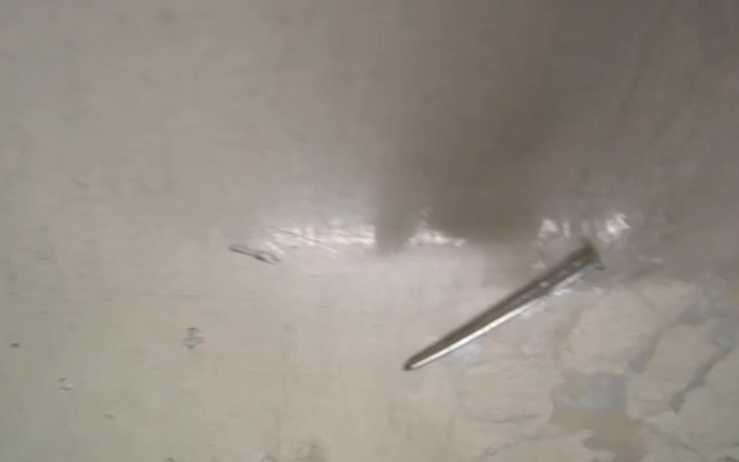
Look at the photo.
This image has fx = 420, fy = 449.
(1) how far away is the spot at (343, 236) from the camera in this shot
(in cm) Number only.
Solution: 13.7
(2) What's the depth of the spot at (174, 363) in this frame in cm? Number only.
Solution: 17.7
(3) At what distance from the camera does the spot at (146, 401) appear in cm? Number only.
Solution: 19.1
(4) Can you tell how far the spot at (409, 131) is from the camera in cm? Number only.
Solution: 11.9
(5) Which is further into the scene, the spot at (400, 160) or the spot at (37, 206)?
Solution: spot at (37, 206)
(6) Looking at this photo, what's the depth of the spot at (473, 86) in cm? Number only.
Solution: 11.1
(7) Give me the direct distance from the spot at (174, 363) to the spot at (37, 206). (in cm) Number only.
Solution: 7.3
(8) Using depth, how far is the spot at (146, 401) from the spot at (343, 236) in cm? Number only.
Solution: 12.8
